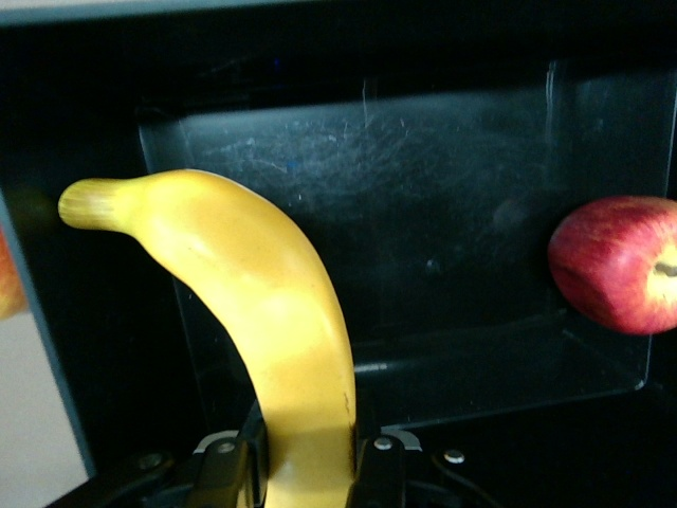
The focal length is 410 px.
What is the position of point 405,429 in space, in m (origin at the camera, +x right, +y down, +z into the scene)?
(0.042, 0.113, 0.270)

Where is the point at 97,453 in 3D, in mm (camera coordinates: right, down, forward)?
(-88, 71, 147)

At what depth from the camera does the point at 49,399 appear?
0.797 ft

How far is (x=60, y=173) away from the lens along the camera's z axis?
143 mm

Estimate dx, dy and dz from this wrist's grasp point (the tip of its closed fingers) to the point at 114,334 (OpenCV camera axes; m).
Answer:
(-0.083, -0.031, 0.003)

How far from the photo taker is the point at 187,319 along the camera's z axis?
0.24m

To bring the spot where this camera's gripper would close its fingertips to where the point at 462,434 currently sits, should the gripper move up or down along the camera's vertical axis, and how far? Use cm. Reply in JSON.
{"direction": "down", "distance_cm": 5.2}

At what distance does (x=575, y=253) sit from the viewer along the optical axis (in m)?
0.21

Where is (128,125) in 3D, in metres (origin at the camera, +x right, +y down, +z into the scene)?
(-0.104, -0.065, 0.198)

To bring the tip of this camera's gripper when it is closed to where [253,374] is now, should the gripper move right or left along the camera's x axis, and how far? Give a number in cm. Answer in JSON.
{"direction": "left", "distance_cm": 1.8}

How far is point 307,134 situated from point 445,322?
0.14m

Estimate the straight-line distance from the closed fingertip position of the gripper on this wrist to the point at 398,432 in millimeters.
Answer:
64

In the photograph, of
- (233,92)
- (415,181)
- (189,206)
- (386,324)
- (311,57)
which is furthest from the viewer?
(386,324)

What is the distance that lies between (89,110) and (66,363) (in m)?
0.10

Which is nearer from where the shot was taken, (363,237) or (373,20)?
(373,20)

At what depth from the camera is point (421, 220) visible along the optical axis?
23.6cm

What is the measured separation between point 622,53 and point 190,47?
224mm

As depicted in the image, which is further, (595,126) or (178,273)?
(595,126)

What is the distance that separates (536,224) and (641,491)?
15.2 centimetres

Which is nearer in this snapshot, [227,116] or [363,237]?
[227,116]

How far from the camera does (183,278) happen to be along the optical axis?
126mm

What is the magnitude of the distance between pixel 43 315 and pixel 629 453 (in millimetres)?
301

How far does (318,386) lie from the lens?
132mm

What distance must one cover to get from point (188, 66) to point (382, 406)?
21.9 cm

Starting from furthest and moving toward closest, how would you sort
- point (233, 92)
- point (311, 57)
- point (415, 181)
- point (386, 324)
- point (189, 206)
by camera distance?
1. point (386, 324)
2. point (415, 181)
3. point (233, 92)
4. point (311, 57)
5. point (189, 206)

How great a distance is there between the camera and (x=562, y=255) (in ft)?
0.73

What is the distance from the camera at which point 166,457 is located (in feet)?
0.36
